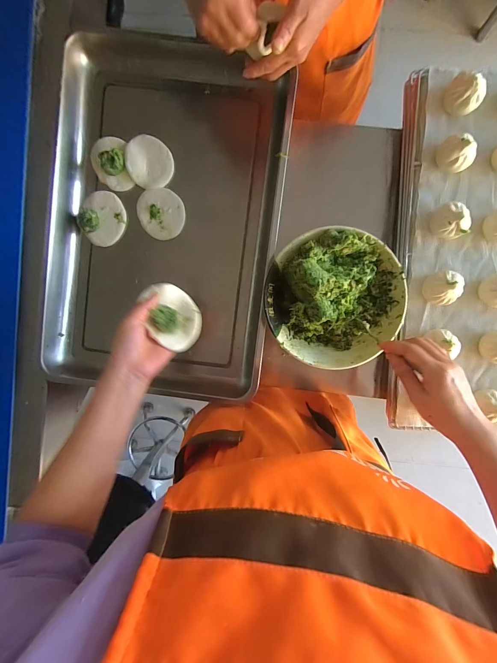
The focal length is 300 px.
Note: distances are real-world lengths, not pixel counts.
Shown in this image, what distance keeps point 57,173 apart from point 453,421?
669 mm

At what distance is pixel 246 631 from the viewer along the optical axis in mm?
159

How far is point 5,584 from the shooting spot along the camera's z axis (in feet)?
0.748

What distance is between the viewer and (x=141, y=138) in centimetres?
50.9

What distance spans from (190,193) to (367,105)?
118.6 cm

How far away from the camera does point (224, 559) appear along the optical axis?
191mm

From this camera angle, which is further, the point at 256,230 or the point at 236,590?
the point at 256,230

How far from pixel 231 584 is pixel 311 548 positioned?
56 millimetres

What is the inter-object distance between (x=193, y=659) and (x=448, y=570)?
0.172 metres

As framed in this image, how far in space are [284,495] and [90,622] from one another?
5.64 inches

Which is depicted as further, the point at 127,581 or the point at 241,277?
the point at 241,277

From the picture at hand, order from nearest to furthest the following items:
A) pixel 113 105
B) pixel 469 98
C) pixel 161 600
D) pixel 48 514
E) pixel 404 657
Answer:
pixel 404 657 < pixel 161 600 < pixel 48 514 < pixel 469 98 < pixel 113 105

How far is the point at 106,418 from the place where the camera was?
1.152ft

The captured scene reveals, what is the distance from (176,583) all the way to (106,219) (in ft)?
1.763

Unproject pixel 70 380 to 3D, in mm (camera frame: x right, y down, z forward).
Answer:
(-322, 90, 545)

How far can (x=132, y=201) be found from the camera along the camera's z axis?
0.533 meters

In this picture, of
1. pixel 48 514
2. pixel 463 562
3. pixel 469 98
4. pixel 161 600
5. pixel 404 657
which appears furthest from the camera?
pixel 469 98

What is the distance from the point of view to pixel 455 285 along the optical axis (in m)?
0.453

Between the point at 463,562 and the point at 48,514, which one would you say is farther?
the point at 48,514

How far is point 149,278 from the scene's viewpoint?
0.552 m

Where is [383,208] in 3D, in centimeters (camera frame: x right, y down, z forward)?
(25.9, -23.5, 57.5)

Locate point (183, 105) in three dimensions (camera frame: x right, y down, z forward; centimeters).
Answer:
(-11.3, -39.3, 52.2)

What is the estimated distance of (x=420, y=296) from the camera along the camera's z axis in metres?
0.499
